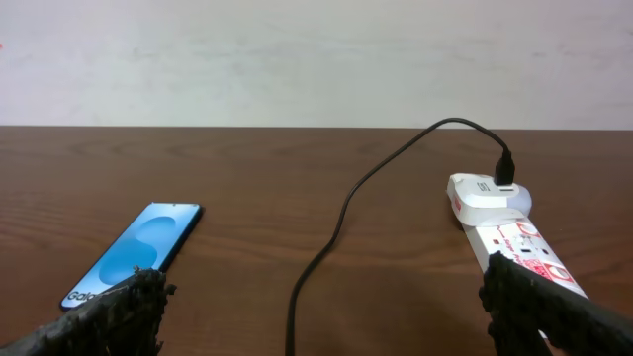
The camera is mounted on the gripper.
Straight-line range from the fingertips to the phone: 30.6 cm.
